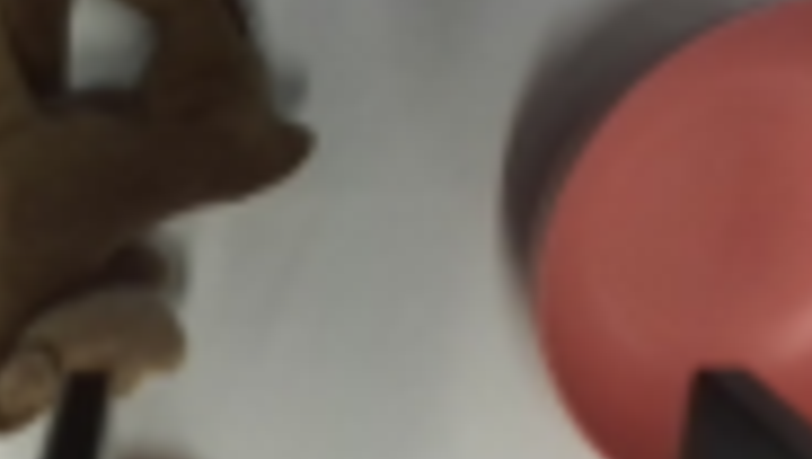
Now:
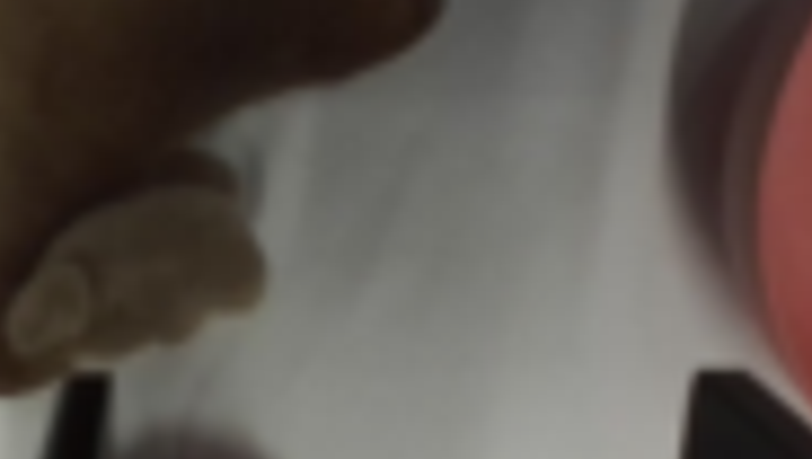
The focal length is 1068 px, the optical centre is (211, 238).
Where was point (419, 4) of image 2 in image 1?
[294, 144]
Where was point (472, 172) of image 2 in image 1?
[350, 255]
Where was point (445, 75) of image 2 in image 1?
[327, 182]
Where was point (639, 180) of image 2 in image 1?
[480, 259]
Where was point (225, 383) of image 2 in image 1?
[165, 415]
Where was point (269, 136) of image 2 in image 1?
[193, 230]
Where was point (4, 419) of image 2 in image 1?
out of view
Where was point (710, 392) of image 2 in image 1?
on the gripper
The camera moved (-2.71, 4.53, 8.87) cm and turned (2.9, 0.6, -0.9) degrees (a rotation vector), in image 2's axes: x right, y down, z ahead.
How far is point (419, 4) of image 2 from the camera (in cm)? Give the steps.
Match in image 1: (294, 144)
Lens distortion: small
Without the rotation = (294, 144) rotated by (-2.9, -0.6, 0.9) degrees = (284, 200)
Shift in y = 200 - 4 = 196 px
Pixels from centre = 200 - 238 = -38 px
Depth = (focal length × move down - pixels from centre × move ahead) / shift = (1068 × 4.53 - (-38) × 8.87) / 196 = (4838.04 - (-337.06)) / 196 = 5175.1 / 196 = 26.4 cm
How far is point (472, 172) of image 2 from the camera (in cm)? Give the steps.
Match in image 1: (350, 255)
Lens distortion: small
Without the rotation = (350, 255) rotated by (-2.9, -0.6, 0.9) degrees = (338, 311)
Shift in y = 311 - 172 = 139 px
Pixels from centre = 311 - 238 = 73 px
Depth = (focal length × move down - pixels from centre × move ahead) / shift = (1068 × 4.53 - 73 × 8.87) / 139 = (4838.04 - 647.51) / 139 = 4190.53 / 139 = 30.1 cm
